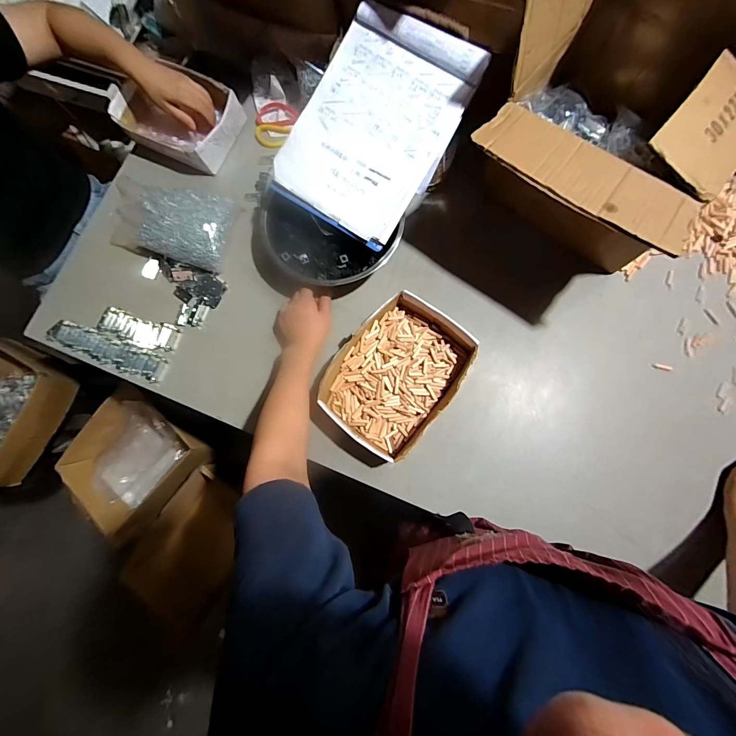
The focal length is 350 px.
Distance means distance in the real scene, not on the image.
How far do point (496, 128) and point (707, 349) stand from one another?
515 mm

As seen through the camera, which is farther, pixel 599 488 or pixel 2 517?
pixel 2 517

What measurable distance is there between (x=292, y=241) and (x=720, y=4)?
615 mm

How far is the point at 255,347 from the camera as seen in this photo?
2.167 ft

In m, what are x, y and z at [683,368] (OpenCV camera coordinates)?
(0.534, 0.001, 0.593)

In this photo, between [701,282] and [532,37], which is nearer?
[532,37]

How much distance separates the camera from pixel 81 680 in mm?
1272

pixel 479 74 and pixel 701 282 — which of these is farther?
pixel 701 282

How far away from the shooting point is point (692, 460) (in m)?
0.575

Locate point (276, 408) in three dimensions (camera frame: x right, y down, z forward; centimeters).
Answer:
(-12.3, 5.5, 47.2)

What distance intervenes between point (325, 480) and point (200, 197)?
555 millimetres

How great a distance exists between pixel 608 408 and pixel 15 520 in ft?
6.821

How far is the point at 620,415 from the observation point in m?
0.597

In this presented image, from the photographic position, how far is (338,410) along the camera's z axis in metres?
0.598

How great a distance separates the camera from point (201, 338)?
0.662 m

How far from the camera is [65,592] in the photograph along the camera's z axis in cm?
149.4

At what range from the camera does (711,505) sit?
54.2cm

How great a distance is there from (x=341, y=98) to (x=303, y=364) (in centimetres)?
41.6

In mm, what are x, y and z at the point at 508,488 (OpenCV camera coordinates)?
(238, 204, 592)

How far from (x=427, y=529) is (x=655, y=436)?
41.7 cm

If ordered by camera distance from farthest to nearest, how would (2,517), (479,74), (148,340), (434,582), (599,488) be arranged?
(2,517), (148,340), (599,488), (479,74), (434,582)

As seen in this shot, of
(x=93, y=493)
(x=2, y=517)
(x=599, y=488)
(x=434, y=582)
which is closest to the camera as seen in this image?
(x=434, y=582)

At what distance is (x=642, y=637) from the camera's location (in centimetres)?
23.3
